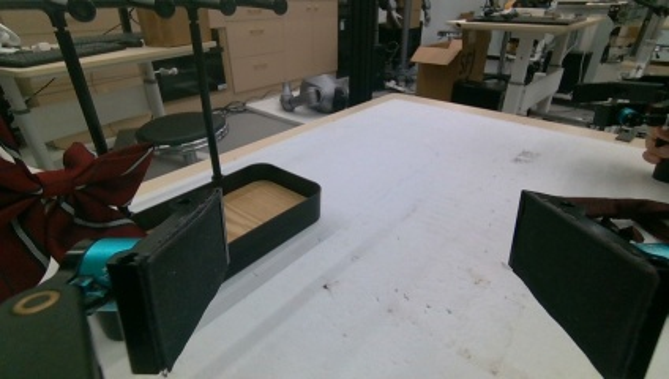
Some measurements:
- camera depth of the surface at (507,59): 370 cm
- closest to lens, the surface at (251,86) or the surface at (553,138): the surface at (553,138)
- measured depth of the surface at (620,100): 39 cm
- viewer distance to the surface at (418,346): 21 cm
